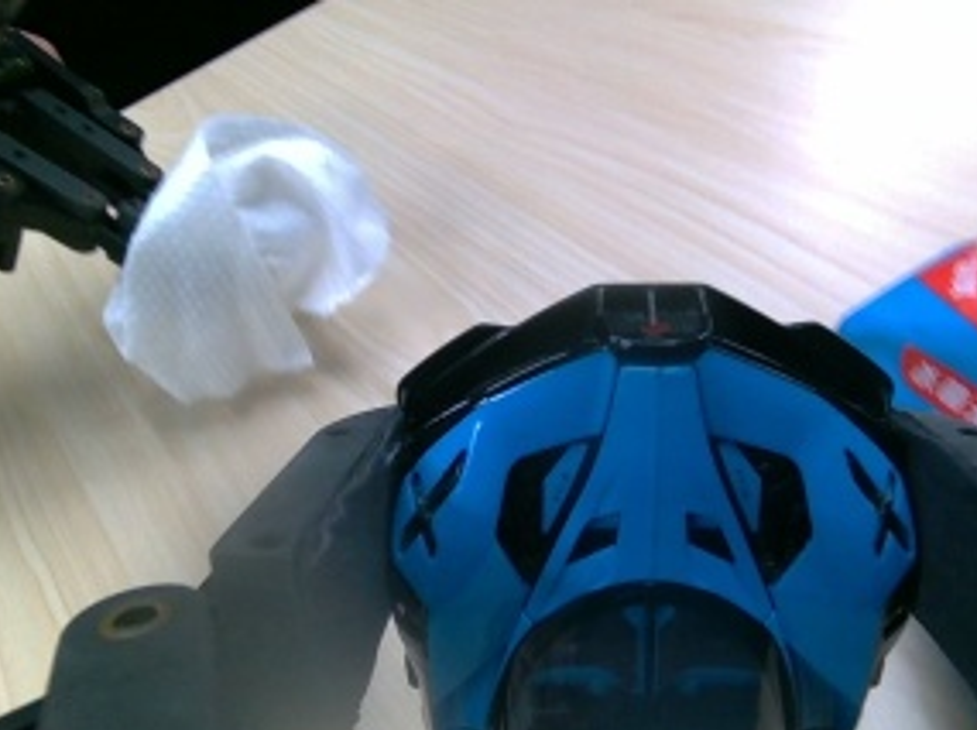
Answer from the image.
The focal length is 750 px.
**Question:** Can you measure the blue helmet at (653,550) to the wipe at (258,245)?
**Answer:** 8.6 inches.

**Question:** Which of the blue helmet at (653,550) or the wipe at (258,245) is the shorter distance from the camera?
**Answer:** The blue helmet.

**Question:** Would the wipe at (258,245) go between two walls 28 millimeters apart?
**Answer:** No.

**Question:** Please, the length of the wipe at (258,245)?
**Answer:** 4.1 inches.

